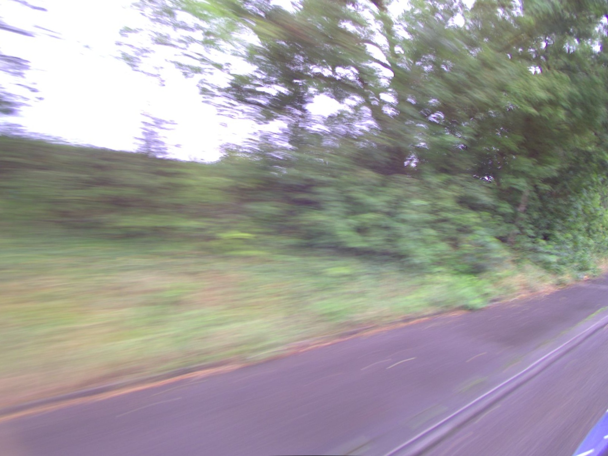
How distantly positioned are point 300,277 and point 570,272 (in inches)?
326

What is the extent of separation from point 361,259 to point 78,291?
4040mm

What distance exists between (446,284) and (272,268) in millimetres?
3215

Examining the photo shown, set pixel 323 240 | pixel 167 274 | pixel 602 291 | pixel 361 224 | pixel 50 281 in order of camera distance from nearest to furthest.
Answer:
pixel 50 281
pixel 167 274
pixel 323 240
pixel 361 224
pixel 602 291

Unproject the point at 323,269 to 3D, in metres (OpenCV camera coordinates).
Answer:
(0.29, 0.59, 5.55)

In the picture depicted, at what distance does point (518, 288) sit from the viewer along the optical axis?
23.6 feet

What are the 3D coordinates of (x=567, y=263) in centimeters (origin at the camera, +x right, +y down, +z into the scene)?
(775, 101, 1082)

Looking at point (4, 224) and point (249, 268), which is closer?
point (4, 224)

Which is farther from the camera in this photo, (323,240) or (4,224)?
(323,240)

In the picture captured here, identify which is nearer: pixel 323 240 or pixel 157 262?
pixel 157 262

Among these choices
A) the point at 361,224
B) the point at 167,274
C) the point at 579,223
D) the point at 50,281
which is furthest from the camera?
the point at 579,223

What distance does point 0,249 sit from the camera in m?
3.93

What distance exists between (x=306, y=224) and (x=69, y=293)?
3032mm

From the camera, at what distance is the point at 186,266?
4.65m

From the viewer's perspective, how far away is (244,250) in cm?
543

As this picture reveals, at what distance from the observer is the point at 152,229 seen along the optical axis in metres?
4.79

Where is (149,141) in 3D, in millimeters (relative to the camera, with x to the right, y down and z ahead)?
(-1823, -990, 4536)

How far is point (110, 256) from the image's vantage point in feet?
14.2

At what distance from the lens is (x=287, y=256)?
559 centimetres

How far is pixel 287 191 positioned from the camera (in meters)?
6.21

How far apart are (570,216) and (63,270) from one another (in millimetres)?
13507

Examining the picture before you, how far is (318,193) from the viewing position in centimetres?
583

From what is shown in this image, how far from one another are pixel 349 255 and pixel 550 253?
6589 millimetres
